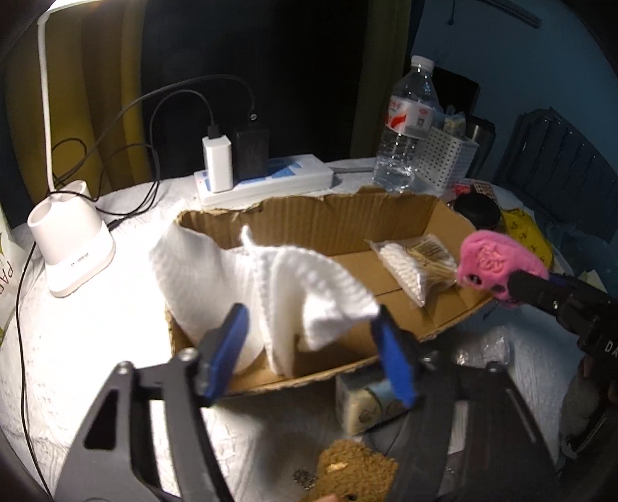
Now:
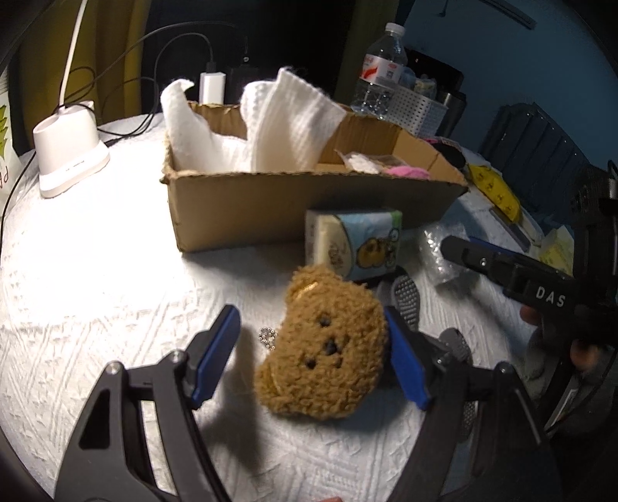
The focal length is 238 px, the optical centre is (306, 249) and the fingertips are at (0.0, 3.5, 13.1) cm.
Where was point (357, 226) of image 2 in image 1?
[387, 393]
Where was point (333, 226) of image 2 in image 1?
[364, 400]
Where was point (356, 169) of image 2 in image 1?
[391, 265]
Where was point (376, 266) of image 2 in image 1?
[405, 407]
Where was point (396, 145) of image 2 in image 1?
[430, 220]
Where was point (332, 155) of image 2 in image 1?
[361, 244]
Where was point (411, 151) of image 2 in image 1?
[446, 227]
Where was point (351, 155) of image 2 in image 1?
[383, 245]
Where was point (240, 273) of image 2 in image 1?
[271, 419]
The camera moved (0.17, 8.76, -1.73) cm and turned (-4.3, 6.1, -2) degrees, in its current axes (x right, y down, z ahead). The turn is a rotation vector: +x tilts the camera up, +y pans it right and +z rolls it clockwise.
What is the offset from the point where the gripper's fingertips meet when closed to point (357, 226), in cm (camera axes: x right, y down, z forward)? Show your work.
Match in image 1: (387, 393)
Lens distortion: too large to triangulate
Depth ≈ 14.0 cm
Right of the camera = (x − centre x) × depth ÷ focal length = (357 − 306) × 14.0 ÷ 238 = 3.0 cm
Down from the camera = (y − centre y) × depth ÷ focal length = (226 − 249) × 14.0 ÷ 238 = -1.4 cm
From the fingertips = (right, down, depth) − fingertips = (3.0, -1.4, 14.0) − (0.0, 3.5, 13.1) = (3.0, -4.9, 0.9) cm
Between the fingers? no
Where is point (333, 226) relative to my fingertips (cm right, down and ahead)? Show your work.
Match in image 1: (364, 400)
Lens distortion: too large to triangulate
Depth ≈ 13.4 cm
Right of the camera = (x − centre x) × depth ÷ focal length = (333 − 306) × 13.4 ÷ 238 = 1.5 cm
Down from the camera = (y − centre y) × depth ÷ focal length = (226 − 249) × 13.4 ÷ 238 = -1.3 cm
From the fingertips = (right, down, depth) − fingertips = (1.5, -1.3, 13.4) − (0.0, 3.5, 13.1) = (1.5, -4.8, 0.3) cm
Between the fingers? no
